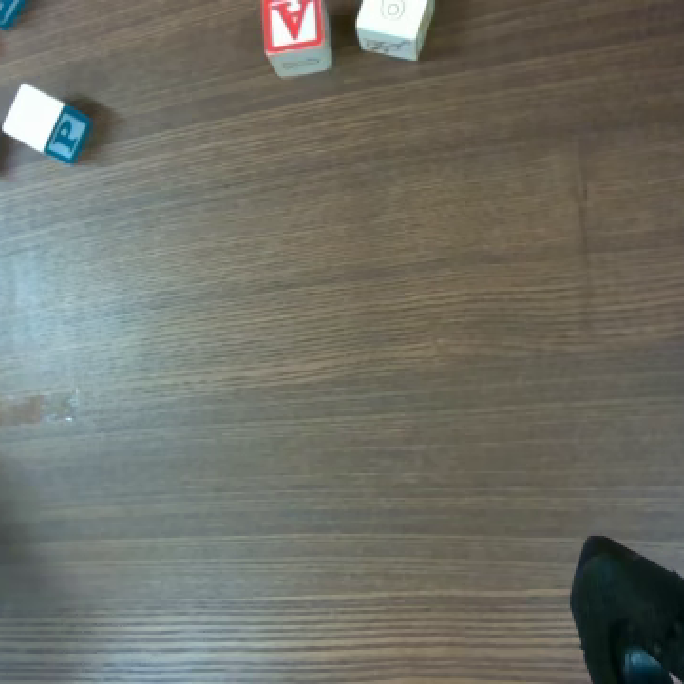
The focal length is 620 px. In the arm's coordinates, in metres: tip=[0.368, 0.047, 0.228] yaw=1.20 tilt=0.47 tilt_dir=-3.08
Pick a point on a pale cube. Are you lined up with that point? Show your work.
Pale cube: pixel (403, 31)
Going straight down, the gripper lands at: (374, 403)
Gap right in the image ≈ 0.016 m
Gap up in the image ≈ 0.183 m
Image right, in the arm's axes = (cos(yaw), sin(yaw)) = (cos(1.20), sin(1.20)) = (0.362, 0.932)
Image up, in the arm's axes = (-sin(yaw), cos(yaw)) = (-0.932, 0.362)
Move = gap right × image right + gap up × image up = 0.016 × (0.362, 0.932) + 0.183 × (-0.932, 0.362) = (-0.165, 0.081) m
New position = tip + move = (0.368, 0.047) + (-0.165, 0.081) = (0.203, 0.128) m
Length of the move = √((-0.165)² + 0.081²) = 0.184 m
Lined up (within 0.02 m)? 0.184 ≥ 0.02, so no
